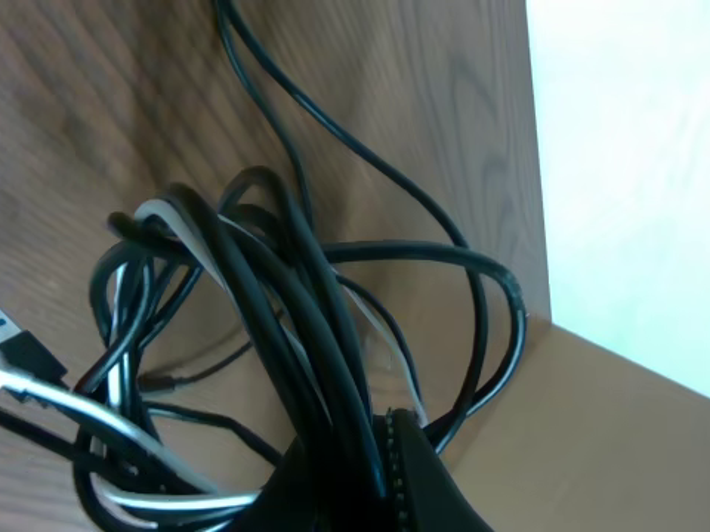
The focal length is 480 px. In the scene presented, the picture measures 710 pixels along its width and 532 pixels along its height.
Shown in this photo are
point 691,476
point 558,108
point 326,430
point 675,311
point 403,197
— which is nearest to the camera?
point 326,430

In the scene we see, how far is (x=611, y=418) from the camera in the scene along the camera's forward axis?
32.26 inches

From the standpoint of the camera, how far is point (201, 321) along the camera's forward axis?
0.304m

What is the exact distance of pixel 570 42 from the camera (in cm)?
42.1

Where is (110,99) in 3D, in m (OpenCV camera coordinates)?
(-0.108, -0.074, 0.213)

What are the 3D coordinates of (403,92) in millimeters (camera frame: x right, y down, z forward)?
(35, -128, 352)

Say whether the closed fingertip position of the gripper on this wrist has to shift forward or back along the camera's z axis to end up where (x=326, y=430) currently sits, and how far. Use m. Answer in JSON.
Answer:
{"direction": "back", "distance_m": 0.017}

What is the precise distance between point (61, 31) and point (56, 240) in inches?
3.51

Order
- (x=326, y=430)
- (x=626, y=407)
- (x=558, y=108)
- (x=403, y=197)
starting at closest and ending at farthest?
(x=326, y=430), (x=403, y=197), (x=558, y=108), (x=626, y=407)

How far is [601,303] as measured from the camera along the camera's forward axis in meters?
0.758

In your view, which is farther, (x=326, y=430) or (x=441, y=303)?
(x=441, y=303)

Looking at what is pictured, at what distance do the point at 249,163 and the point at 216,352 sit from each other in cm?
13.0

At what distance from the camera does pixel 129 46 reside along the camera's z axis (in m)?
0.210

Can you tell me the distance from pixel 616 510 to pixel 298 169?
0.780 meters

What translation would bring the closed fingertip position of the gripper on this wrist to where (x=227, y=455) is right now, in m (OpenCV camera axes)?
(-0.101, 0.116, 0.283)

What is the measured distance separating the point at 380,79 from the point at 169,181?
0.535 feet

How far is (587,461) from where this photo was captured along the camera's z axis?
0.800m

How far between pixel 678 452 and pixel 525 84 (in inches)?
26.05

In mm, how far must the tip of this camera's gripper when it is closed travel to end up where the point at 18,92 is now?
191

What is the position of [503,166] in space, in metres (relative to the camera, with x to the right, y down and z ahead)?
(0.161, -0.108, 0.519)

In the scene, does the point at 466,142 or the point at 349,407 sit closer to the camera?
the point at 349,407

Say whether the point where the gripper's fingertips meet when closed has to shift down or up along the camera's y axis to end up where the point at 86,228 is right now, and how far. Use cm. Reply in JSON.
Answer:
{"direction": "up", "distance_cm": 5.2}

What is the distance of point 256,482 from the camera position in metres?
0.423

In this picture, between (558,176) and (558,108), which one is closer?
(558,108)

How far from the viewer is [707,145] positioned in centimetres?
41.4

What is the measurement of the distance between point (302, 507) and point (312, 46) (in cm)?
27.0

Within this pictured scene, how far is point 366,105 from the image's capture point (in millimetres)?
329
